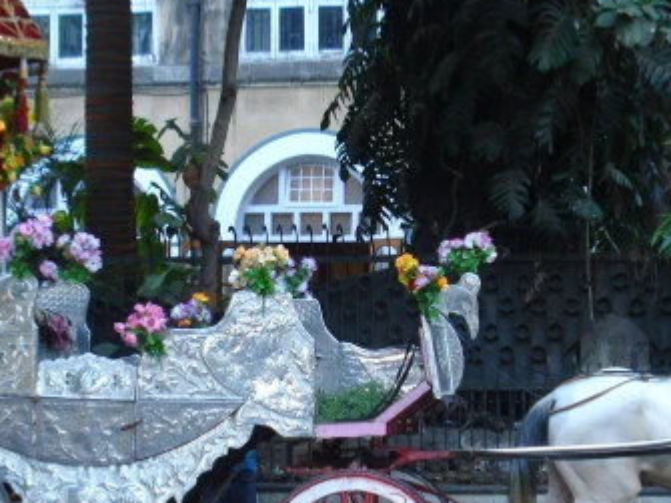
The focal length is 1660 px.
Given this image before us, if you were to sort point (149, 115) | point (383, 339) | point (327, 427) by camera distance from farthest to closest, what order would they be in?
point (149, 115) > point (383, 339) > point (327, 427)

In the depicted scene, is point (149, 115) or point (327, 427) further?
point (149, 115)

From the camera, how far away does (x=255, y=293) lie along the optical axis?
28.3 feet

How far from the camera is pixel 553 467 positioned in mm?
8967

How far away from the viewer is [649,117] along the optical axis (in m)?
12.3

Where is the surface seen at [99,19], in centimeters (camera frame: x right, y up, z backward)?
(-165, 162, -1165)

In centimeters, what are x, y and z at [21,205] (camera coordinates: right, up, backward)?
(-226, 33, -1192)

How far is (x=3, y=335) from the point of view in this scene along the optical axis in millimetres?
8726

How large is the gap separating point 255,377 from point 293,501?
0.73 meters

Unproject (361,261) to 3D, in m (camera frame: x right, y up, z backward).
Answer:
(0.18, -0.07, -11.62)

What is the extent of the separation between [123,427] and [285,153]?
13560 millimetres

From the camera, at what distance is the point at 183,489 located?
862cm

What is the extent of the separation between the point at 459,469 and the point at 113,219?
9.76 ft

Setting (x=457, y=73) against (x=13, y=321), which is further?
(x=457, y=73)

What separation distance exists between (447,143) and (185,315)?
4.04m

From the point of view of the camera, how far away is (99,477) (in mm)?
8682

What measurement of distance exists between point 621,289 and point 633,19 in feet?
6.57

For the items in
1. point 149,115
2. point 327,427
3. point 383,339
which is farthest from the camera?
point 149,115

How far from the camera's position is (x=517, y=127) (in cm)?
1217

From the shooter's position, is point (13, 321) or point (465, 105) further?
point (465, 105)

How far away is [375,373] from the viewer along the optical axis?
9.22 m

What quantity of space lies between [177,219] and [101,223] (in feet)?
7.67

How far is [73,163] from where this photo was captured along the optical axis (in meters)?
13.7
